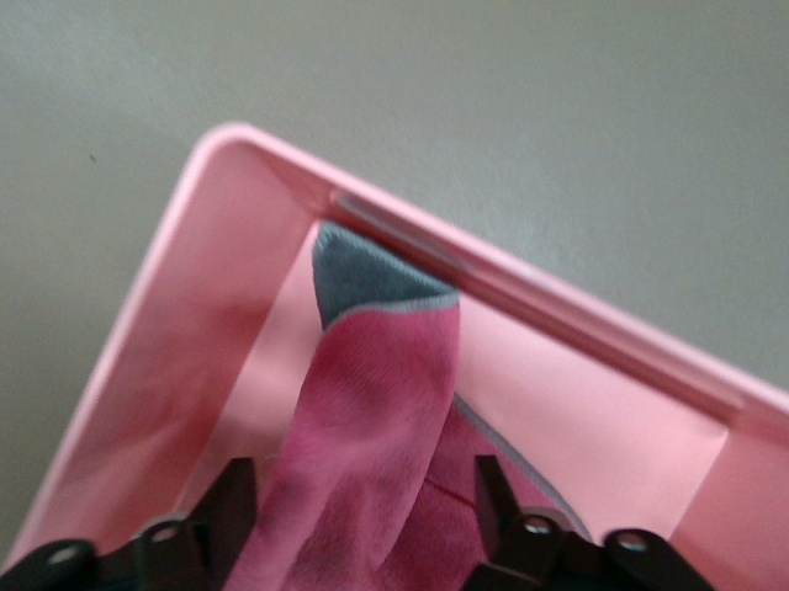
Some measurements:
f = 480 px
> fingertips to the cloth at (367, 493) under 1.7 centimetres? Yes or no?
no
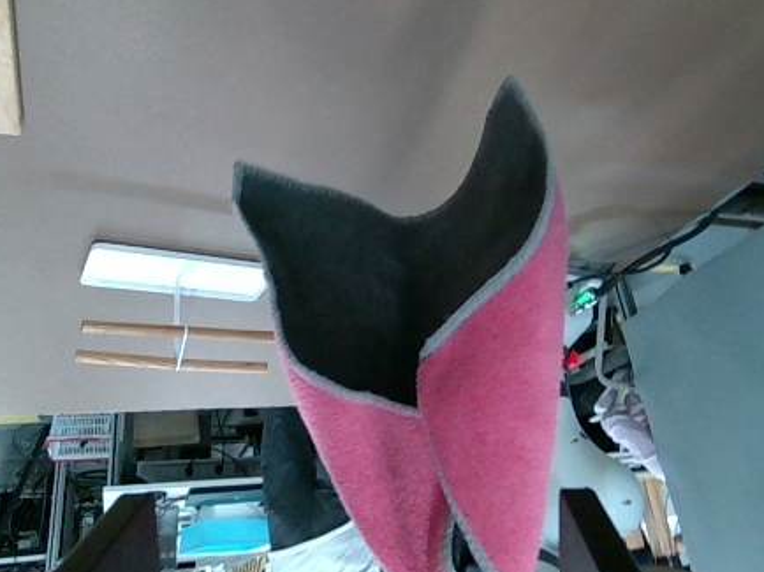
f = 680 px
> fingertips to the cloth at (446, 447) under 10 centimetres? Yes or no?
yes
